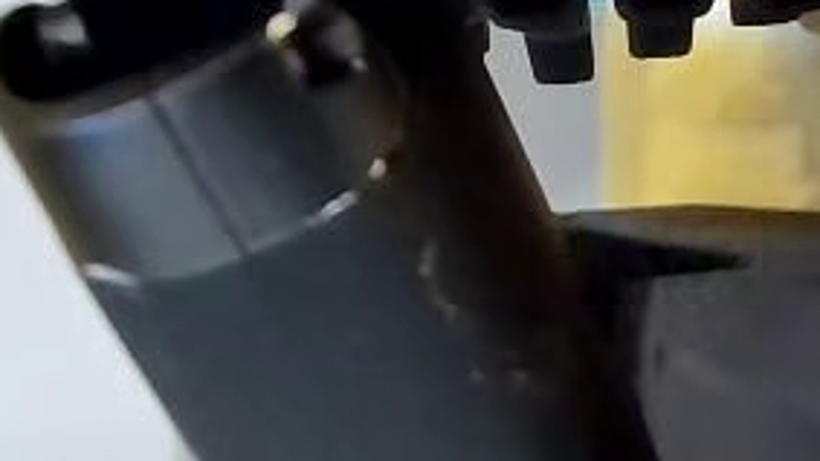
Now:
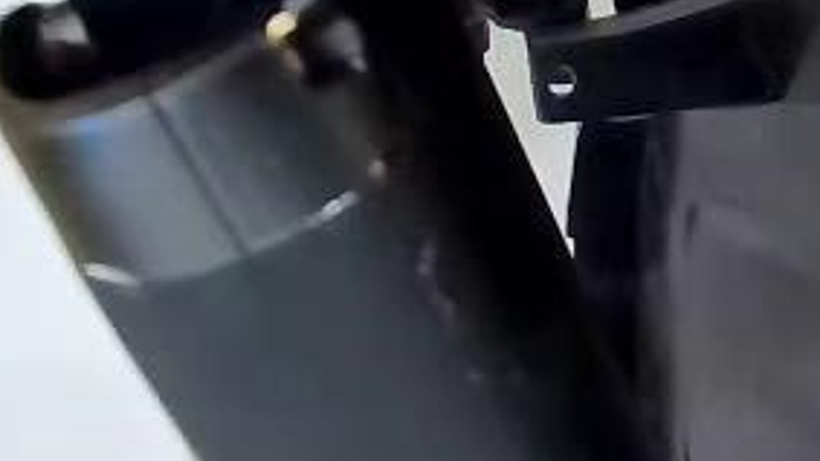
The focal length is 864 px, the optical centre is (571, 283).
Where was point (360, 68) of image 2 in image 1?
on the gripper
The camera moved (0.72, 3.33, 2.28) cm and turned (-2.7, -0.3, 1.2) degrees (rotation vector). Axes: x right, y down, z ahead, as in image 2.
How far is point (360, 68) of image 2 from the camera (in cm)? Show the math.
Same point in image 1: it moves with the camera, so can't triangulate
Estimated depth ≈ 5.8 cm
